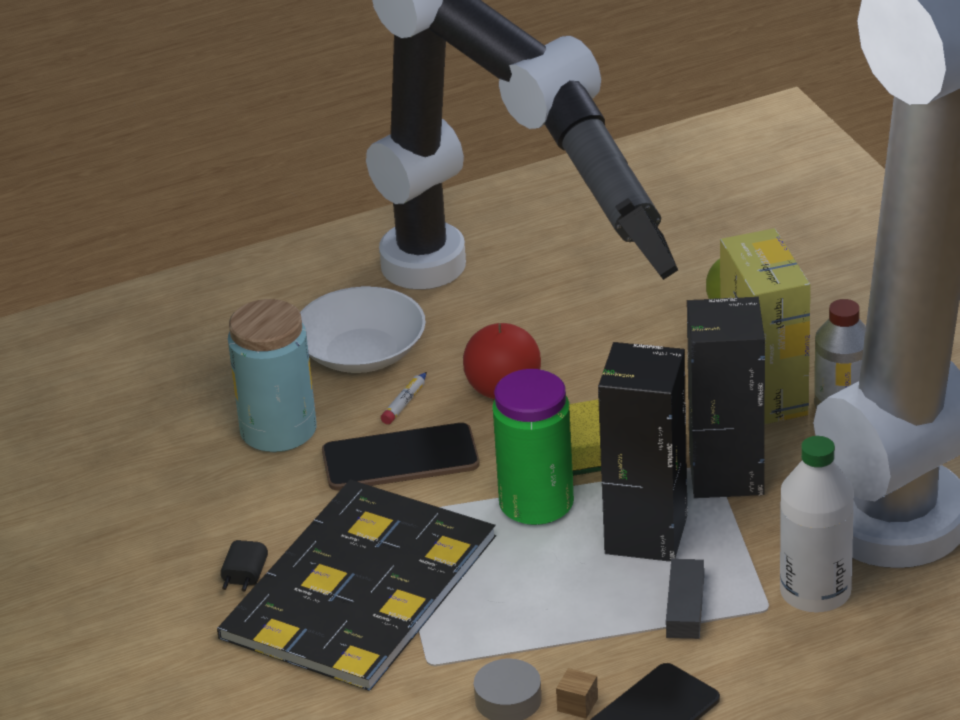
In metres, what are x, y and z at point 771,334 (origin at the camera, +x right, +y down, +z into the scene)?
(0.287, -0.025, 2.880)

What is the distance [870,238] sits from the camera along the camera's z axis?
3.199 metres

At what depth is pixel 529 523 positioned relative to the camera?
111.34 inches

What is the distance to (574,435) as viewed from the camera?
2.891 metres

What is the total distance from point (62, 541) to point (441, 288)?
1.779 ft

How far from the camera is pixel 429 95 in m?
3.028

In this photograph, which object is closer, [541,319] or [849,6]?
[541,319]

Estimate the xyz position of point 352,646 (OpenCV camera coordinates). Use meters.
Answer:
(-0.117, 0.263, 2.689)

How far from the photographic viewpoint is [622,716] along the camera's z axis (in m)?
2.608

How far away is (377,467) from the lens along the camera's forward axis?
291.2cm

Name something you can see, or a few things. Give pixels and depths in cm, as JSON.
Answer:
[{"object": "bottle", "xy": [816, 530], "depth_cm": 265.7}]

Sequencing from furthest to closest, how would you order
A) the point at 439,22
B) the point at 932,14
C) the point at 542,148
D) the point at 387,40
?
the point at 387,40, the point at 542,148, the point at 439,22, the point at 932,14

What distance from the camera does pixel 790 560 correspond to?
8.840 feet

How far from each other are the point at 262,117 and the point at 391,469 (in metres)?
2.186

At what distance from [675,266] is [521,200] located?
0.469m

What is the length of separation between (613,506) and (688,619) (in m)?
0.140

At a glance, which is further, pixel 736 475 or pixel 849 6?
pixel 849 6

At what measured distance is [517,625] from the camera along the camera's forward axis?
272.1cm
